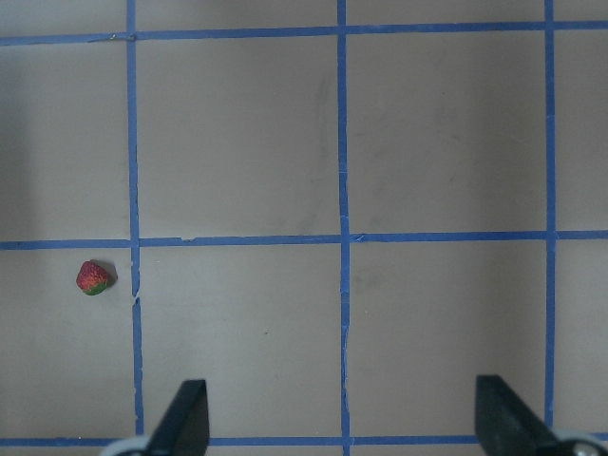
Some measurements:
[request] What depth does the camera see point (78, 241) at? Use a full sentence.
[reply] The photo places point (78, 241) at a depth of 51.1 cm.
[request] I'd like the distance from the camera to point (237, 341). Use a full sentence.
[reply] Measured from the camera, point (237, 341) is 51.4 cm away.
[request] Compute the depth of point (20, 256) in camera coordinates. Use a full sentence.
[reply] In camera coordinates, point (20, 256) has a depth of 51.3 cm.
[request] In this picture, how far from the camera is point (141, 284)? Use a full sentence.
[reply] The range from the camera to point (141, 284) is 51.3 cm.
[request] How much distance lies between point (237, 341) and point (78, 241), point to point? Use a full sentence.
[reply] Measured in 3D, the distance from point (237, 341) to point (78, 241) is 21.9 cm.
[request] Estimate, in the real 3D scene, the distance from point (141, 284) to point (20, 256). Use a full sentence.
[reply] Going straight from point (141, 284) to point (20, 256) covers 14.5 cm.
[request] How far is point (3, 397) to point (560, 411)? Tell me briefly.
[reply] Straight-line distance, point (3, 397) to point (560, 411): 65.3 cm.
